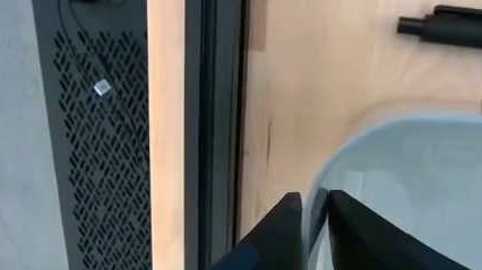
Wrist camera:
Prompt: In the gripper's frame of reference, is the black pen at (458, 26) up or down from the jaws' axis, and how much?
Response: Up by 50mm

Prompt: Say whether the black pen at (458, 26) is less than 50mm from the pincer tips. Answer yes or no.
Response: No

